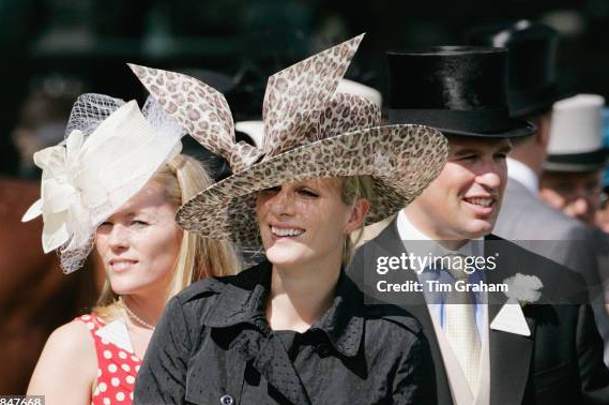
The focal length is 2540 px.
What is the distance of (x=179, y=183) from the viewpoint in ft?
24.5

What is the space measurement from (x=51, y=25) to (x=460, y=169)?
1604 cm

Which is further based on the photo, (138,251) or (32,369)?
(32,369)

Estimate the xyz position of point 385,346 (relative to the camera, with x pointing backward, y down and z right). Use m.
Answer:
(-6.11, 0.35, 0.20)

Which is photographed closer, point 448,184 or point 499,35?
point 448,184

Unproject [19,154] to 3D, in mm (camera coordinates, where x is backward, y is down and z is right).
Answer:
(-16031, -300, -1795)

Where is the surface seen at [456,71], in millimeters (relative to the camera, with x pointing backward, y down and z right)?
(-7460, -385, 446)

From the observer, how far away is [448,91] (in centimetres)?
751

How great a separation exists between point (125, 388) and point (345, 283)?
92cm

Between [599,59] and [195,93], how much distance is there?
15.1 meters

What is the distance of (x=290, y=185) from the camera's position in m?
6.20

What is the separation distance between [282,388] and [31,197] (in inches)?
174

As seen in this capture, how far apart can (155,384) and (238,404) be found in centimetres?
22

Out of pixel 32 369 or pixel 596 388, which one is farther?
pixel 32 369

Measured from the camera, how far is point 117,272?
723cm

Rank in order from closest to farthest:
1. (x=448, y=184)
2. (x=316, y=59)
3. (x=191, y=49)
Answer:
(x=316, y=59) < (x=448, y=184) < (x=191, y=49)

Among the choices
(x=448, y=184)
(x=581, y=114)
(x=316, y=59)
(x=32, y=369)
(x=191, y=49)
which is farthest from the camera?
(x=191, y=49)

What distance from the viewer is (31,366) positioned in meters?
9.79

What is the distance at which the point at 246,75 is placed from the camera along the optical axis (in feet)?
33.9

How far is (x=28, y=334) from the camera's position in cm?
981

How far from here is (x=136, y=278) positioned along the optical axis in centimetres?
723

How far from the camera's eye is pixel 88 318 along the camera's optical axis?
7270 mm

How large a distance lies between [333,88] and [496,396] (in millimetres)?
1156
